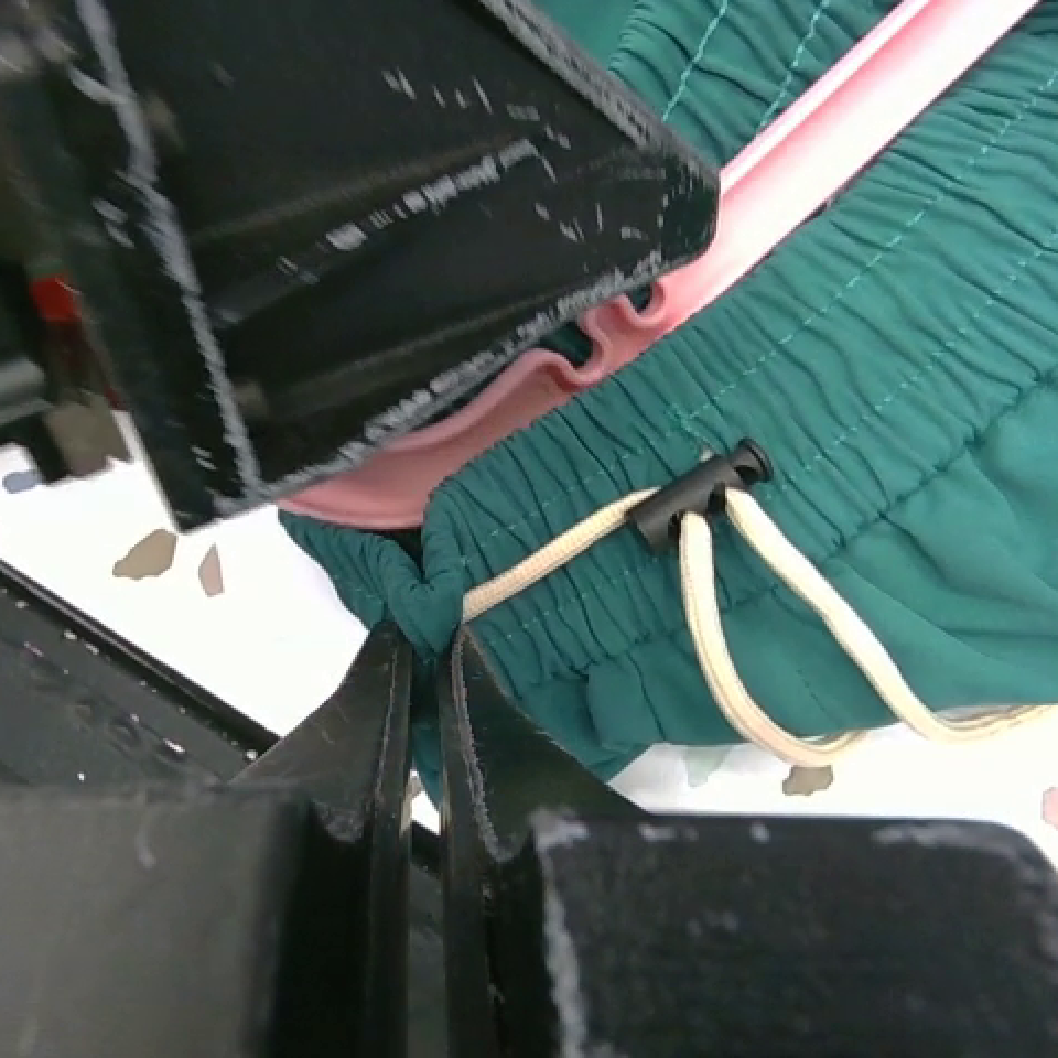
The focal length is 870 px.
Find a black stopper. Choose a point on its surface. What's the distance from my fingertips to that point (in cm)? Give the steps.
Where the fingertips would meet: at (426, 647), depth ≈ 14.9 cm
Black stopper: at (697, 490), depth ≈ 14.4 cm
Ahead = object depth - fingertip depth = 14.4 - 14.9 = -0.5 cm
Right of the fingertips ≈ 4.5 cm
Down from the fingertips ≈ -2.7 cm
Total distance = √(ahead² + right² + down²) = √((-0.5)² + 4.5² + (-2.7)²) = 5.3 cm
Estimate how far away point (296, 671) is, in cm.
21.9
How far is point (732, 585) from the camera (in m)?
0.150
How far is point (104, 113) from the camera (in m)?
0.070
